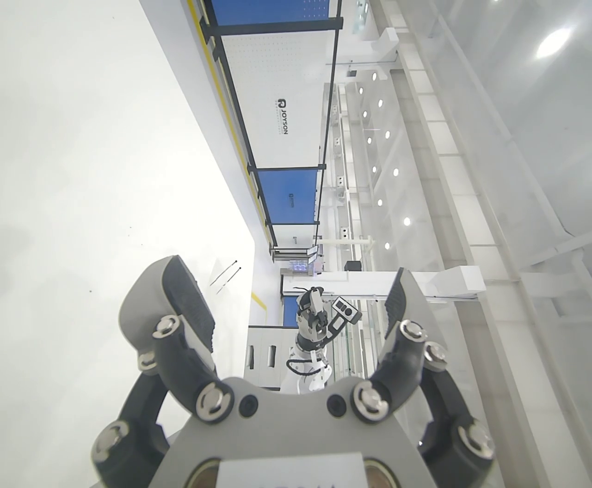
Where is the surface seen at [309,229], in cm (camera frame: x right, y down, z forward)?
(25.5, -44.5, 328.5)

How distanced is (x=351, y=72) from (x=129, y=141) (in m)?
7.29

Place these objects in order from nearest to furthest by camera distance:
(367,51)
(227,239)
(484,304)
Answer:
(227,239) → (484,304) → (367,51)

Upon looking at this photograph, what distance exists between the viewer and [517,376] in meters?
2.99

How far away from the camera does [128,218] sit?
270 mm

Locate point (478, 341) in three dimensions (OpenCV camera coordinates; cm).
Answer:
(328.6, 148.0, 365.0)

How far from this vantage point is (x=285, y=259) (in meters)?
3.79

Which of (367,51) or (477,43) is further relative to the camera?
(367,51)

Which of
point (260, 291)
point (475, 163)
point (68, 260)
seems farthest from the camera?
point (475, 163)

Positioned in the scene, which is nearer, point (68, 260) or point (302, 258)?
point (68, 260)

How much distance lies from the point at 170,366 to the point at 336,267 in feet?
18.19

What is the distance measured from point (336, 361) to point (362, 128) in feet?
22.03

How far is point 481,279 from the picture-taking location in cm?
340.8

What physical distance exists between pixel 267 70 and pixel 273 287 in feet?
9.72

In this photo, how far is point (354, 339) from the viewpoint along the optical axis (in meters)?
5.37

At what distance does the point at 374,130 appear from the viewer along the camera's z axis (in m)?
5.86

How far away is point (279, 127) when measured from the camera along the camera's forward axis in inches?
84.22

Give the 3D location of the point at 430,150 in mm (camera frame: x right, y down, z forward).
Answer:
(3041, -2387, 4595)

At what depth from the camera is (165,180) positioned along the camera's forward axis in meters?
0.34

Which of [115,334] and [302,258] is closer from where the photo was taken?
[115,334]

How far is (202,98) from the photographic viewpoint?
61.83 inches

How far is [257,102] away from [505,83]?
14.377ft

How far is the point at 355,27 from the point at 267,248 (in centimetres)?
577.3
